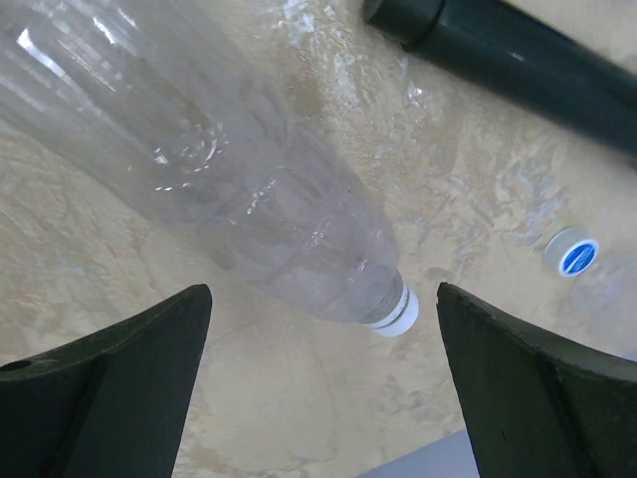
From the wrist camera view, is the cap near (571, 251) on the gripper's left side? Return a boolean. -> false
In this wrist-cam shot, is the bottle near (133, 89) on the left or the right side of the fingers? -> left
Forward gap along the approach axis between gripper tips and the cap near (571, 251)? Round it. -> 3 inches
